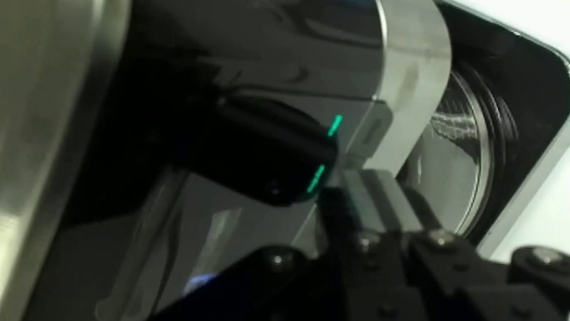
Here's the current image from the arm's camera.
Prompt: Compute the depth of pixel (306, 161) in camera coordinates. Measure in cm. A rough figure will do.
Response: Depth: 13 cm.

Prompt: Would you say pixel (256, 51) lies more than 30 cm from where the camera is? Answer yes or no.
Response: No

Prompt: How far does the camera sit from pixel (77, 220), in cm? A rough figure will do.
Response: Estimated at 10 cm.

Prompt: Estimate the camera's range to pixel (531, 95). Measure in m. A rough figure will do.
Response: Roughly 0.34 m from the viewpoint.

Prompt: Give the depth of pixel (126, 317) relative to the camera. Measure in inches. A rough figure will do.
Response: Pixel (126, 317) sits about 5 in away.

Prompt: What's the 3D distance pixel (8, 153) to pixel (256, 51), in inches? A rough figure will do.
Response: Approximately 2 in.

